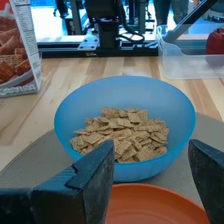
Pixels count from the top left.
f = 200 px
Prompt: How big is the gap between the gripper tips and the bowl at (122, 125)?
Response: About 17.1 centimeters

